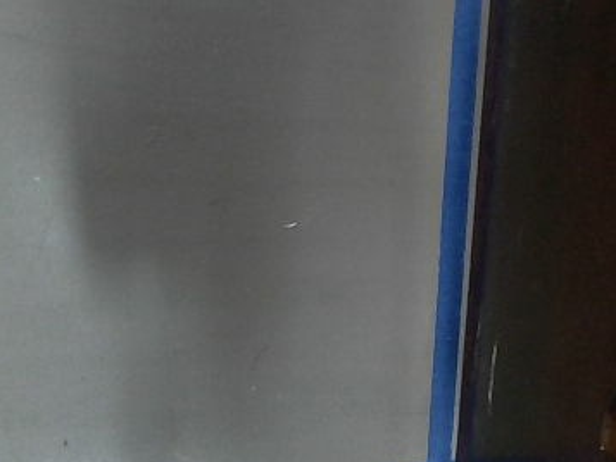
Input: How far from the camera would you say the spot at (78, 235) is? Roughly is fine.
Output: 26 cm
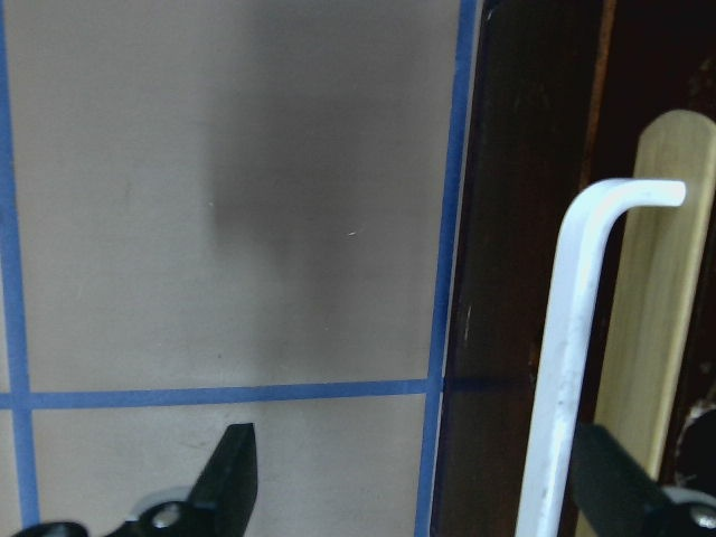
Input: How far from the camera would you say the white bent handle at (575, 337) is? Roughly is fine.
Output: 16 cm
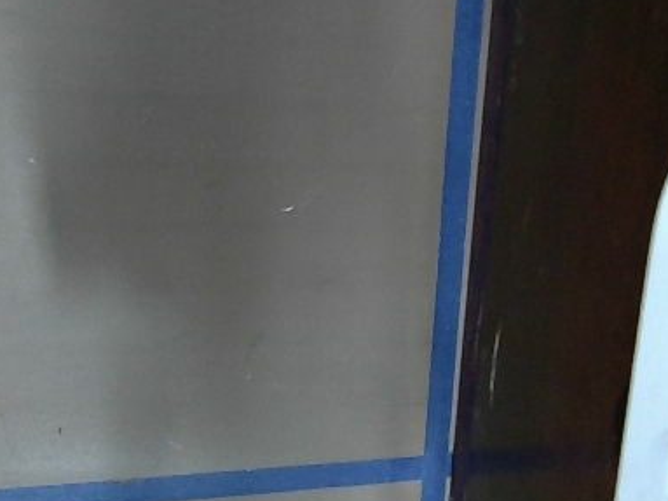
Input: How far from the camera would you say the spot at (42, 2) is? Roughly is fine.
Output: 24 cm
